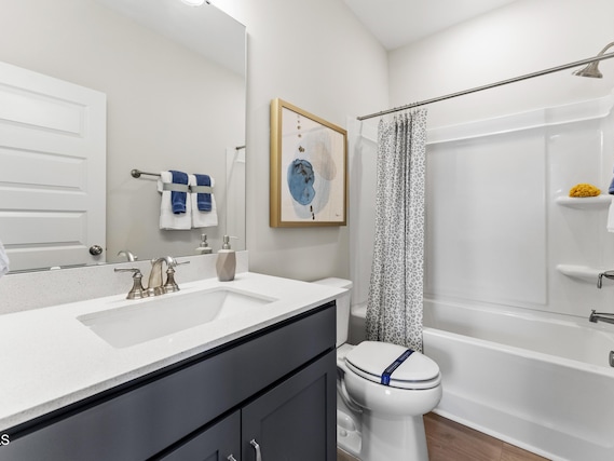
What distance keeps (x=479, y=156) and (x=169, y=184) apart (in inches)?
82.0

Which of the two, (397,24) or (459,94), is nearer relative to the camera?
(459,94)

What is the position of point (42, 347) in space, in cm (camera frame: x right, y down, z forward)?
(-51, 23, 59)

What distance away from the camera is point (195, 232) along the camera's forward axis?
1.24 meters

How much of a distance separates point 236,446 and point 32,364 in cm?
43

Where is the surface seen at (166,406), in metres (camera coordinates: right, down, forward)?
(-0.26, 0.32, 0.55)

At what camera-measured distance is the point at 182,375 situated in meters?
0.57

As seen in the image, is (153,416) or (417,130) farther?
(417,130)

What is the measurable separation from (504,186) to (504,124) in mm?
431

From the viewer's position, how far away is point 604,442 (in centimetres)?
117

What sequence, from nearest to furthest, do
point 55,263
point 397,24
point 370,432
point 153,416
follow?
point 153,416 < point 55,263 < point 370,432 < point 397,24

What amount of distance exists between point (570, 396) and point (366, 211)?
150 centimetres

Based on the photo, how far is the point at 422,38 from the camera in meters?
2.37

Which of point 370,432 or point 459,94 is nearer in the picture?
point 370,432

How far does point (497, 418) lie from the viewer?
1446 mm

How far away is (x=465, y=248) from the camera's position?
85.2 inches

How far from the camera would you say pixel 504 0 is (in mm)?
1963

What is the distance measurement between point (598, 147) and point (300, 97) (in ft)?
6.11

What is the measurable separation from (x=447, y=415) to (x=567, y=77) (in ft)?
7.33

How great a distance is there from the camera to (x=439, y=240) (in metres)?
2.28

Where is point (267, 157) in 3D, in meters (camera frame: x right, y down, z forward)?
(-0.20, -0.38, 1.50)

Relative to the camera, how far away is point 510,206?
199 centimetres

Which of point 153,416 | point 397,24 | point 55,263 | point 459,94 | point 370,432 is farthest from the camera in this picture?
point 397,24
